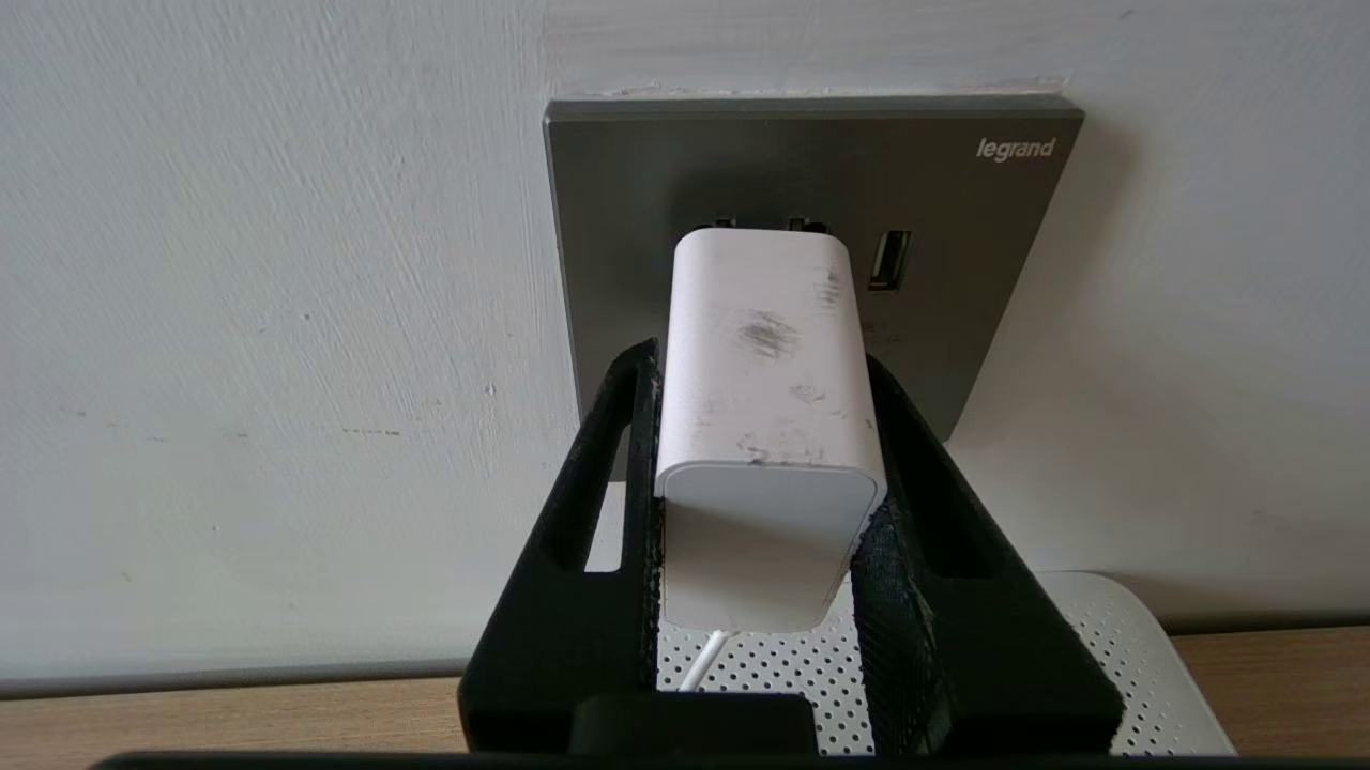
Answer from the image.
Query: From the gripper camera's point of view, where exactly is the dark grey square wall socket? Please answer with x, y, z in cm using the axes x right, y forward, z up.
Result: (4.0, 11.7, 3.7)
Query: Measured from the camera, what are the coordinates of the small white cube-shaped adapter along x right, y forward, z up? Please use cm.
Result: (1.0, 8.5, -0.7)
